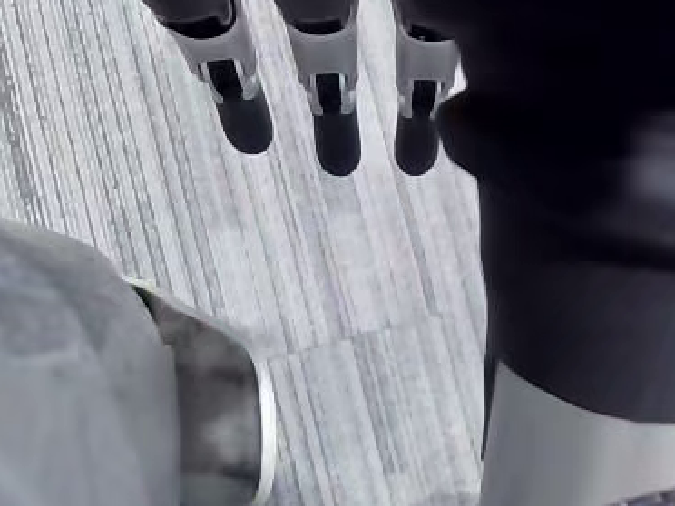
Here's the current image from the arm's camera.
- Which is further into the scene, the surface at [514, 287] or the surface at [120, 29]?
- The surface at [120, 29].
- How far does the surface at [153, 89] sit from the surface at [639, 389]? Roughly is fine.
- 43cm.
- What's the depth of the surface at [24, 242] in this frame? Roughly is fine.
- 18cm.
